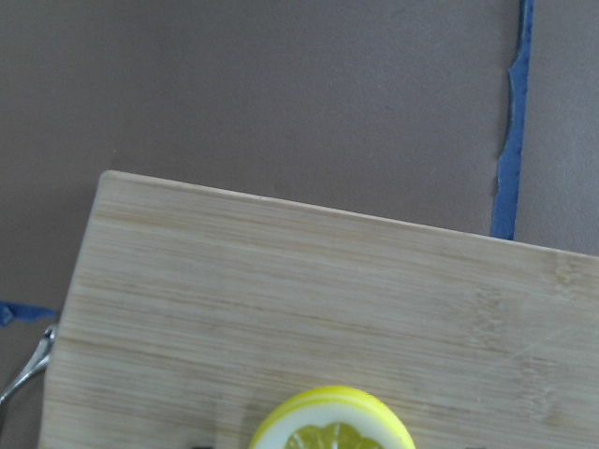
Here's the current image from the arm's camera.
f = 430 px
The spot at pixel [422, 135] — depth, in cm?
19.1

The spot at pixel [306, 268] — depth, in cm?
16.4

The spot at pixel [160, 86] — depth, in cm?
19.4

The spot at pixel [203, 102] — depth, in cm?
19.3

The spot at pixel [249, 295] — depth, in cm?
16.2

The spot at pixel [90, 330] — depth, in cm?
15.9

